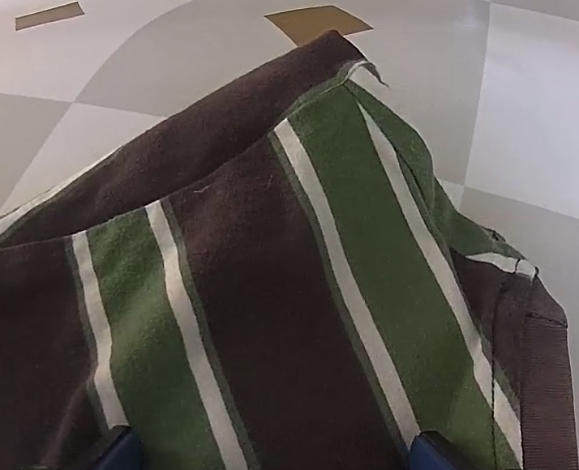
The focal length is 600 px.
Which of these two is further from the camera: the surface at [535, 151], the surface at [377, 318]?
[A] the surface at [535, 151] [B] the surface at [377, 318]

A

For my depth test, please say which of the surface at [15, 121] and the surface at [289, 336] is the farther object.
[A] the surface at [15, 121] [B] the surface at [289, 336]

A

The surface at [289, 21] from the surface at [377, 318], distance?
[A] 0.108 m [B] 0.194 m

B

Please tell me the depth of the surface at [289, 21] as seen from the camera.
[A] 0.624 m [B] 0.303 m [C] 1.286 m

B

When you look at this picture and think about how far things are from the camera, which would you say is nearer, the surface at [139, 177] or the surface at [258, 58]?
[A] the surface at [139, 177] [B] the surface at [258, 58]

A

